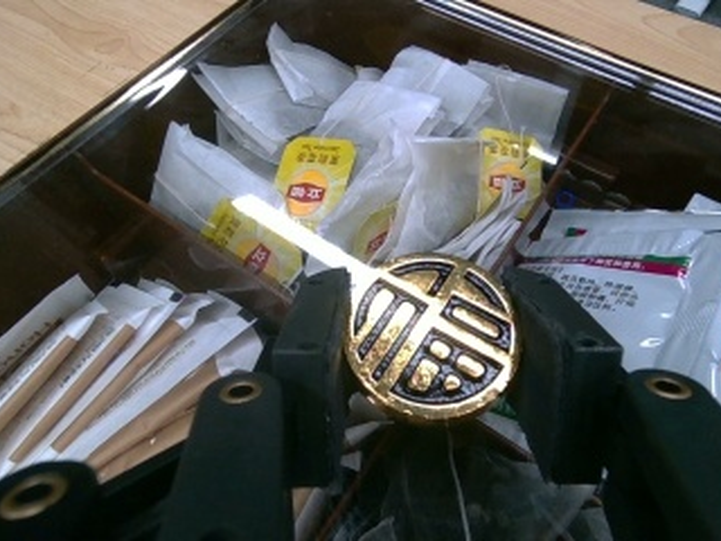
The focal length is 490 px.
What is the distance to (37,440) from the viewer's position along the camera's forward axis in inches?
5.19

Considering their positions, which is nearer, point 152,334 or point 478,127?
point 152,334

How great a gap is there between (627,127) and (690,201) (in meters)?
0.038

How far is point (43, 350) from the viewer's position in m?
0.138

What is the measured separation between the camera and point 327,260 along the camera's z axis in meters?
0.139

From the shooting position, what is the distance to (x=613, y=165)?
181mm

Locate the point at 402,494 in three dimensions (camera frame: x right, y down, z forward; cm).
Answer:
(0.9, 4.8, 10.5)

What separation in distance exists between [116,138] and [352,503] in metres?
0.129

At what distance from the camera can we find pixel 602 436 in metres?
0.070

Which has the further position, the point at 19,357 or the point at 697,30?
the point at 697,30

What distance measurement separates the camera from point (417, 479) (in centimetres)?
10.6

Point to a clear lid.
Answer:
(188, 136)

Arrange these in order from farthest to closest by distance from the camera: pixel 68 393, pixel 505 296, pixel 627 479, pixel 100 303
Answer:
pixel 100 303 → pixel 68 393 → pixel 505 296 → pixel 627 479

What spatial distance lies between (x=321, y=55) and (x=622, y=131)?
0.118m

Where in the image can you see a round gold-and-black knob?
[431, 339]

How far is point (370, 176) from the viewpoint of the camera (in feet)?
0.471

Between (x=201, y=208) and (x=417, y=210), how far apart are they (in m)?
0.069

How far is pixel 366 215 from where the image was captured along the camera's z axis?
0.141 m

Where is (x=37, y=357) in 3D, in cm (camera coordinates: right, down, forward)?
(-8.8, 2.4, 13.7)
